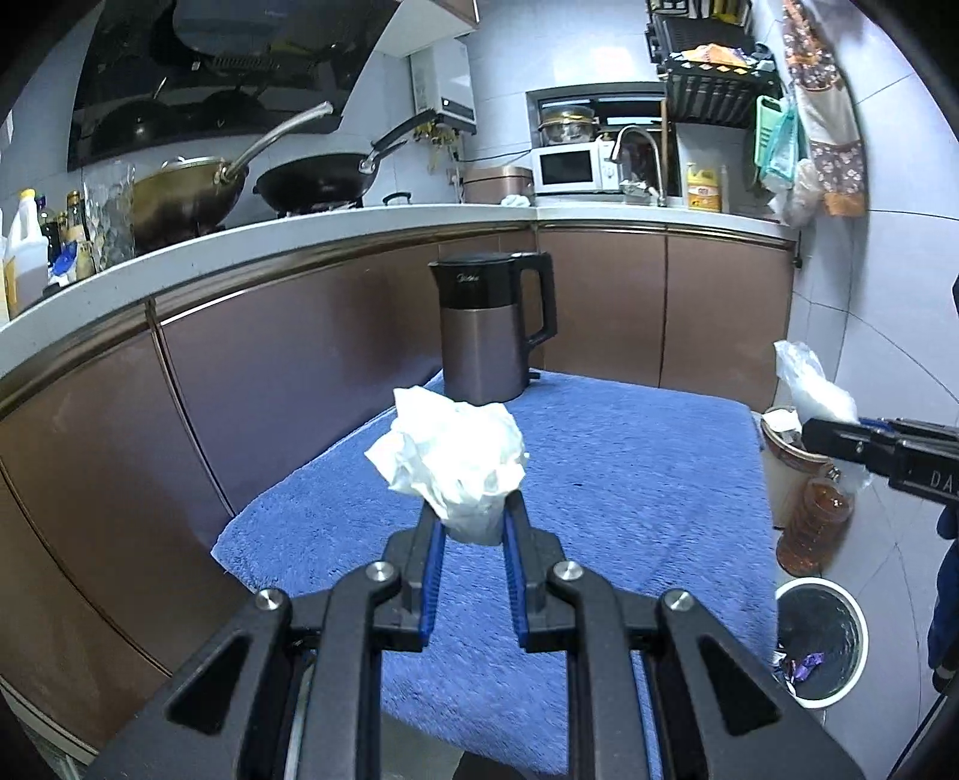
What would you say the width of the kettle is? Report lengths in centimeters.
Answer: ~19.5 cm
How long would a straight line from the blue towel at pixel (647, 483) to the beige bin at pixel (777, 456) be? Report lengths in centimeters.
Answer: ~65.4 cm
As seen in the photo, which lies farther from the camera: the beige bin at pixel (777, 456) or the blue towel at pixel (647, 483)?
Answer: the beige bin
